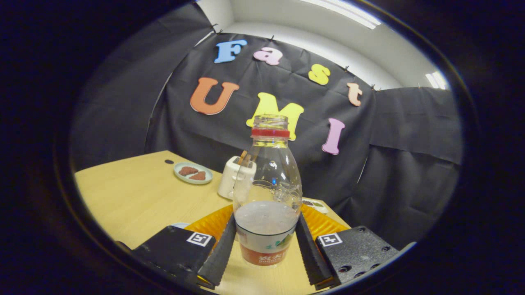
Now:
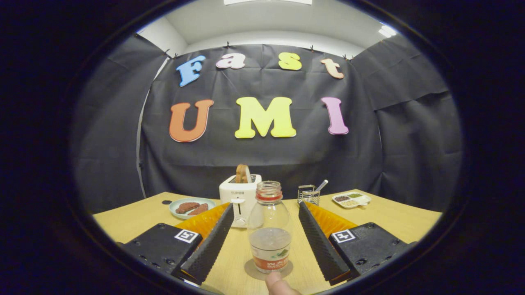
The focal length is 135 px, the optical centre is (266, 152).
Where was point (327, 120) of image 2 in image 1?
[325, 138]
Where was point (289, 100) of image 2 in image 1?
[302, 110]
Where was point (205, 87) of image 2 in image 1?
[236, 72]
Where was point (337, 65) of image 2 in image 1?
[360, 92]
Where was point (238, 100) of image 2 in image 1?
[259, 94]
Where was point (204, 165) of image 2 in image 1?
[210, 139]
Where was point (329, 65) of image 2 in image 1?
[353, 90]
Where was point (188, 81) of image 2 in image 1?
[223, 60]
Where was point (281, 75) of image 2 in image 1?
[305, 85]
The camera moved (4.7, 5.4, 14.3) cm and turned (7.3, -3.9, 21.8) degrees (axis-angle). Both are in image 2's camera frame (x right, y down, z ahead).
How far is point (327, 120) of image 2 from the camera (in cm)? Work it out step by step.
In image 1: (325, 138)
Lens distortion: too large to triangulate
Depth ≈ 75.8 cm
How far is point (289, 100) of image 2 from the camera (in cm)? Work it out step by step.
In image 1: (302, 110)
Lens distortion: too large to triangulate
Depth ≈ 77.1 cm
